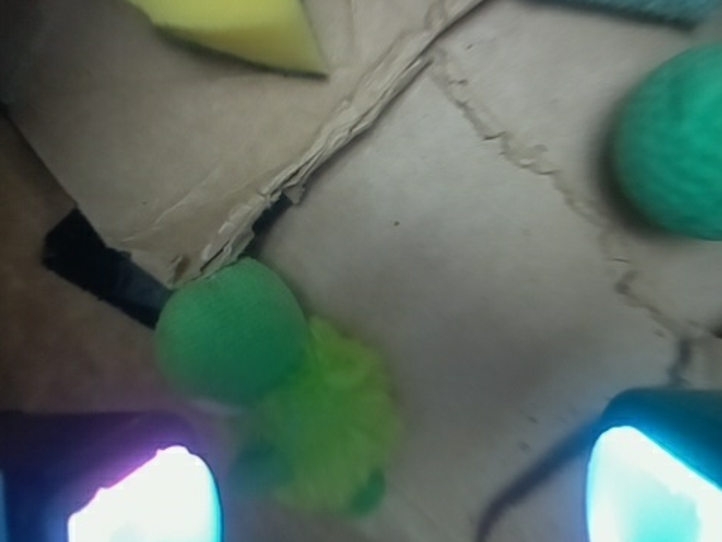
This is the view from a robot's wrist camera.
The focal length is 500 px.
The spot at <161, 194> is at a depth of 13.2 cm.
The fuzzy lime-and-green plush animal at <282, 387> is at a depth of 10.9 cm.
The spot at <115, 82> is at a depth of 13.2 cm.
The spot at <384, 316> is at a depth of 13.1 cm.
